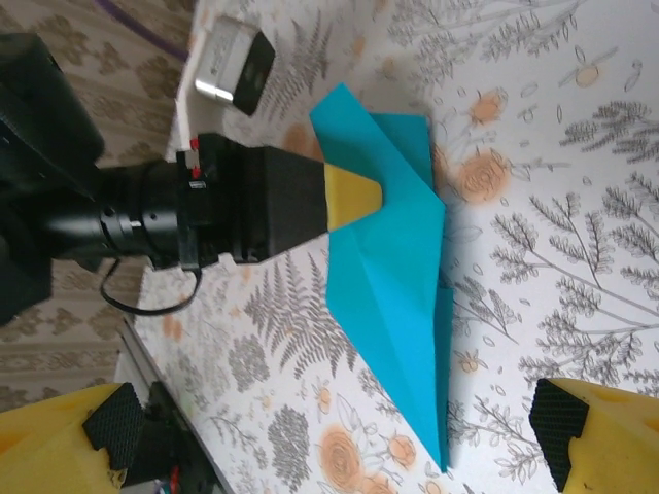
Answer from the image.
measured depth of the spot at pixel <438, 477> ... 21.4 cm
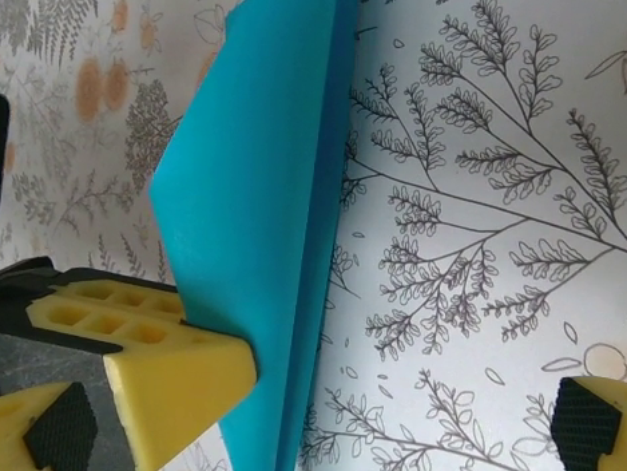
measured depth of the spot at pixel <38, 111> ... 39.2 cm
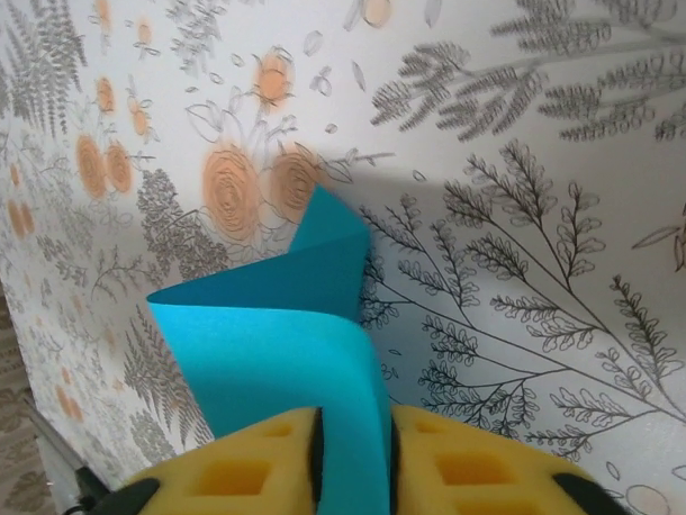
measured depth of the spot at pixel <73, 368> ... 42.2 cm
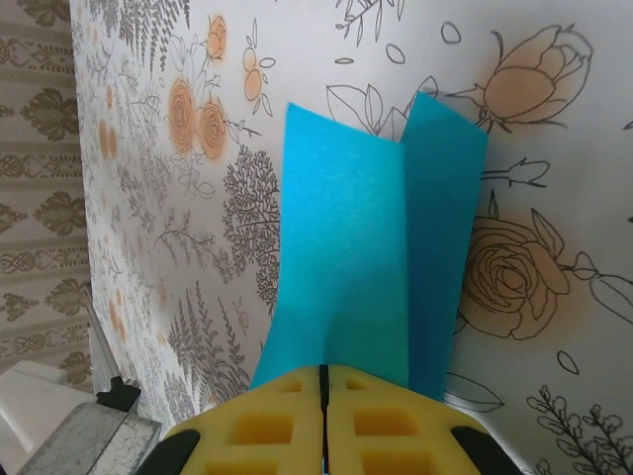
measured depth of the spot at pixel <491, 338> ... 8.6 cm
